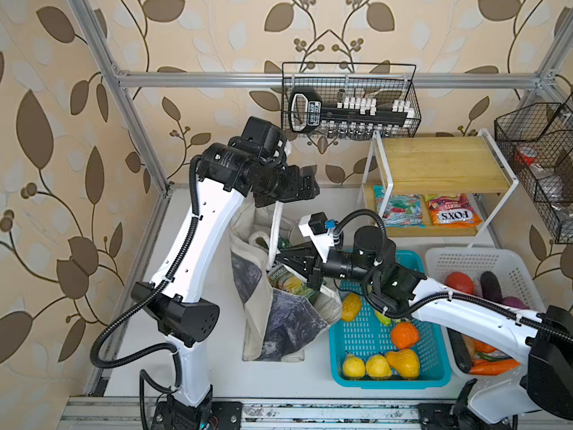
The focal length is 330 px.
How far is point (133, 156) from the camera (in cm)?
107.1
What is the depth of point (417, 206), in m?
0.925
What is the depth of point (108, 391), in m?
0.800
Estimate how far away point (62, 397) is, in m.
0.783
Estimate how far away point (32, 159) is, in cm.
66.9
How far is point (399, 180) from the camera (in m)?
0.785
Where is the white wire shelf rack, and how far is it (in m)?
(417, 183), 0.776 m
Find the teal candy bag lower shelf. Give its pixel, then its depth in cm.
(401, 211), 91.0 cm
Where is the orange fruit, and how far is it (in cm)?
(405, 335), 82.1 cm
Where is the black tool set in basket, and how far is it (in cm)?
(352, 118), 85.2 cm
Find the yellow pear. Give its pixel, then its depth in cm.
(406, 362), 78.1 cm
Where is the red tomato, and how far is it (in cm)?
(459, 278), 93.6 cm
